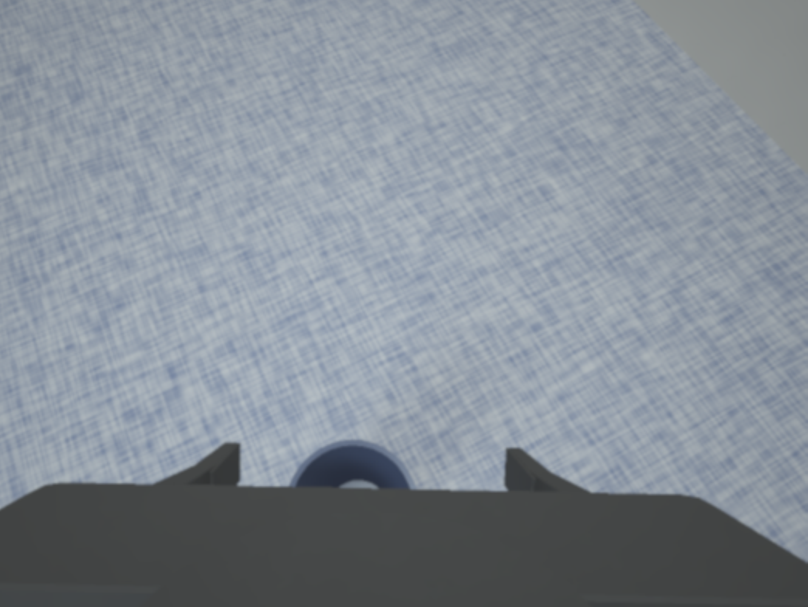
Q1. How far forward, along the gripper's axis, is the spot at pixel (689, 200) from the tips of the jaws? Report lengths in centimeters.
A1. 24.9

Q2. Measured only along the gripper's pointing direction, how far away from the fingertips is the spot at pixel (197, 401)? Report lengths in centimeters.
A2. 17.5

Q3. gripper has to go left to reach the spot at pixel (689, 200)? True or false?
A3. false

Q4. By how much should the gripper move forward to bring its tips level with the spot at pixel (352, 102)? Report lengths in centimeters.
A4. 30.0

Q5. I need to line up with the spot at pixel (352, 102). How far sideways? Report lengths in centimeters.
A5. 2.0 to the left

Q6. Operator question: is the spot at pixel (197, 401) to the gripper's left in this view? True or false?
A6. true

